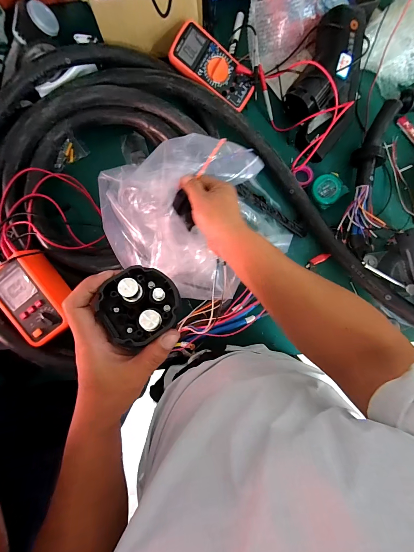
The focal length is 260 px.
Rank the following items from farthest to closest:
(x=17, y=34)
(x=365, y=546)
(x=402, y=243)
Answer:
(x=17, y=34) > (x=402, y=243) > (x=365, y=546)

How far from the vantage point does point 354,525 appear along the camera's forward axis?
144 mm

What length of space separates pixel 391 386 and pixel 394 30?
0.656 metres

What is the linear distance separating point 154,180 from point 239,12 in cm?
46.6

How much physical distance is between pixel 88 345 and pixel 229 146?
36.0 cm

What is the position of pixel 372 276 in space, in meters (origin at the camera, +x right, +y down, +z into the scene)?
(0.300, 0.000, 0.473)

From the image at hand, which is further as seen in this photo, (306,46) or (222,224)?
(306,46)

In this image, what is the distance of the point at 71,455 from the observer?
0.827 feet

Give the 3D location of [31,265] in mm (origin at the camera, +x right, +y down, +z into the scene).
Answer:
(-318, -18, 475)

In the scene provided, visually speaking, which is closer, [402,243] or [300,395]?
[300,395]

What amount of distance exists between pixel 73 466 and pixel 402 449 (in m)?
0.281

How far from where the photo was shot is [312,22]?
1.675 ft

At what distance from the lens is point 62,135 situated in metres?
0.520

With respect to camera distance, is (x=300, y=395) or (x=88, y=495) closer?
(x=88, y=495)

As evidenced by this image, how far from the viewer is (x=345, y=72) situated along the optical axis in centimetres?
49.0

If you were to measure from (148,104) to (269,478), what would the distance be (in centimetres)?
58.6

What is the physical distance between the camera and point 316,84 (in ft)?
1.609

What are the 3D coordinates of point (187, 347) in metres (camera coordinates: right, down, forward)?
(-0.035, 0.129, 0.476)

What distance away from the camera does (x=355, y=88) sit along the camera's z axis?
1.737ft

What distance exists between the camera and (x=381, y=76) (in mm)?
543

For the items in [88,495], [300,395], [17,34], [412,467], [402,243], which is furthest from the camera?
[17,34]

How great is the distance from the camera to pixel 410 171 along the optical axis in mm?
572

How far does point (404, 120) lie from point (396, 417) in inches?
23.99
